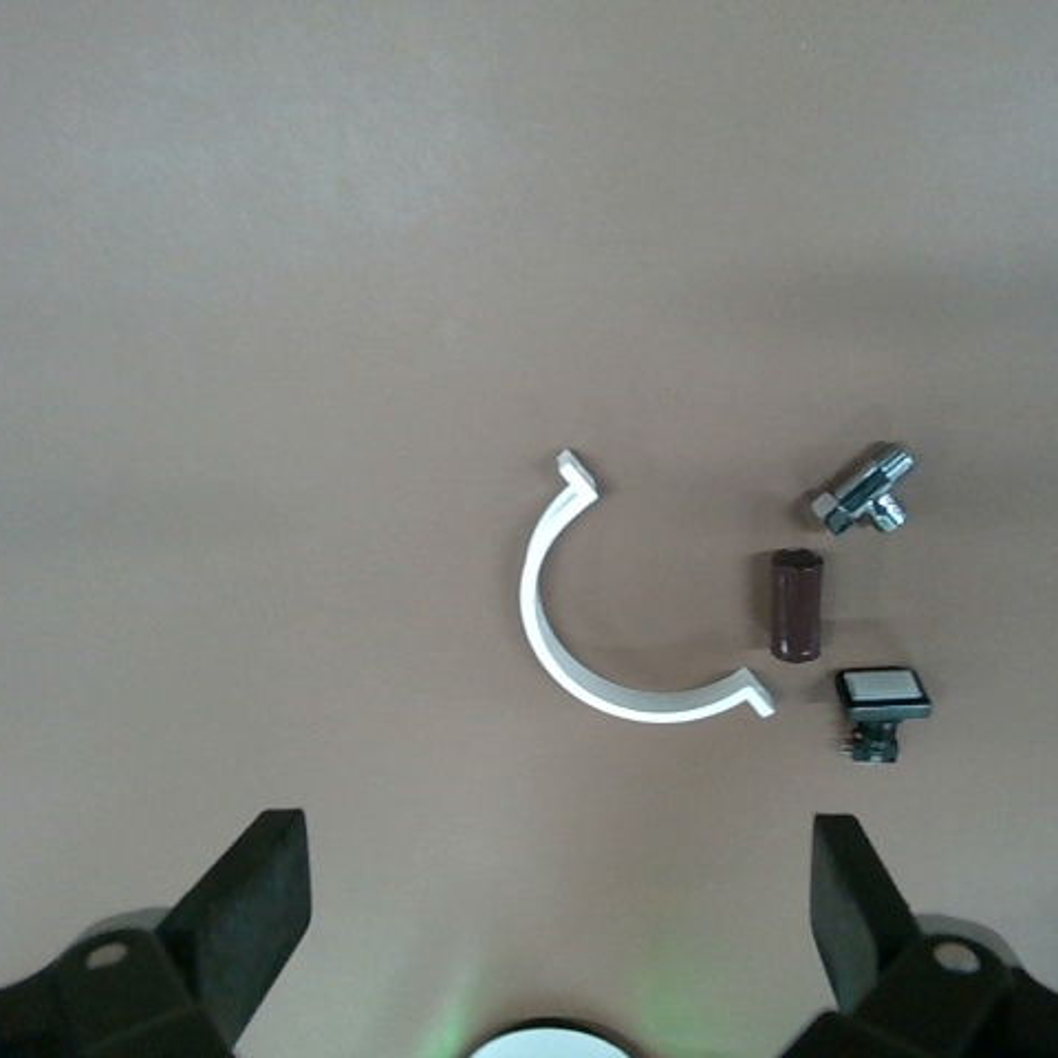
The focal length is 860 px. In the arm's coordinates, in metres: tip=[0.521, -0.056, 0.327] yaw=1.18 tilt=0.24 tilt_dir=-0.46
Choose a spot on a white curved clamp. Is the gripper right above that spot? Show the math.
White curved clamp: pixel (646, 706)
Spot straight below the gripper: (602, 454)
Error right in the picture ≈ 0.023 m
Error up in the picture ≈ -0.156 m
Picture right, in the arm's axes = (cos(yaw), sin(yaw)) = (cos(1.18), sin(1.18)) = (0.381, 0.925)
Picture up, in the arm's axes = (-sin(yaw), cos(yaw)) = (-0.925, 0.381)
Move = error right · picture right + error up · picture up = 0.023 · (0.381, 0.925) + (-0.156) · (-0.925, 0.381) = (0.153, -0.038) m
New position = tip + move = (0.521, -0.056) + (0.153, -0.038) = (0.674, -0.094) m
Length of the move = √(0.153² + (-0.038)²) = 0.158 m
Lined up (within 0.02 m)? 0.158 ≥ 0.02, so no
